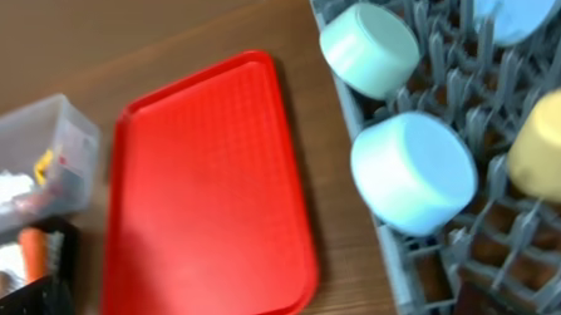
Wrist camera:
> Give me the fingertip distance to the red tray near (211, 260). (Unit: mm)
443 mm
